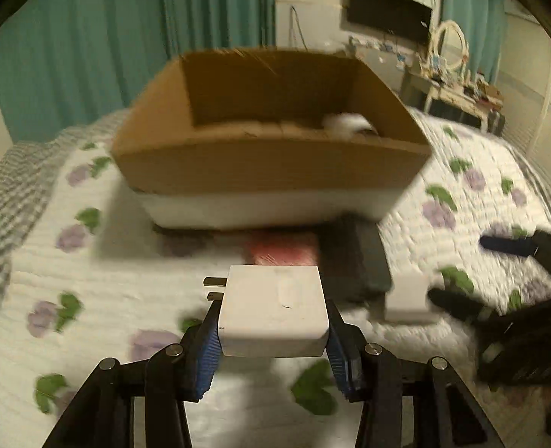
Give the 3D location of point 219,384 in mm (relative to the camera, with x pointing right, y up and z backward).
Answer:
(-36, -101, -120)

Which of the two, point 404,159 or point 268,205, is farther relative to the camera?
point 268,205

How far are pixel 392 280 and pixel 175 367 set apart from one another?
158 millimetres

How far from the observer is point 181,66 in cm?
20.8

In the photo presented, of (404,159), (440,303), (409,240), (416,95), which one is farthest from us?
(416,95)

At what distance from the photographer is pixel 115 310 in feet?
0.475

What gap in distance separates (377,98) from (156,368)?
0.266m

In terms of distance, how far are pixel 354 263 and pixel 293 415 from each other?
109 mm

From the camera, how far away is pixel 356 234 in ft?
0.538

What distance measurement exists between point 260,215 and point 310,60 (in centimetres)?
20.2

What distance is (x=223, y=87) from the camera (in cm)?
24.7

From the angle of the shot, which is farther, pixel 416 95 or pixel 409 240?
pixel 416 95

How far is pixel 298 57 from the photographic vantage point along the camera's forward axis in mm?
221

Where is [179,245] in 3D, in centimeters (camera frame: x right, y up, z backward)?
(-8.5, -1.8, -19.3)

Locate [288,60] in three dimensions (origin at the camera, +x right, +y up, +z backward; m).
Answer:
(0.015, 0.193, -0.224)

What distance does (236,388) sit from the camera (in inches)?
4.66

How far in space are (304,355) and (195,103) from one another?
29.4cm

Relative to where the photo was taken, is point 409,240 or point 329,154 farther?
point 409,240

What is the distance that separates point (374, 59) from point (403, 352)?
5.698 feet

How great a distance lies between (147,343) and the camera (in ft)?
0.432

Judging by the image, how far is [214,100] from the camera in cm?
25.9

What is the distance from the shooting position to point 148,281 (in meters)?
0.168

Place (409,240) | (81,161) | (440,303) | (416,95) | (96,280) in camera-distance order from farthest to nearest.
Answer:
(416,95)
(81,161)
(409,240)
(96,280)
(440,303)
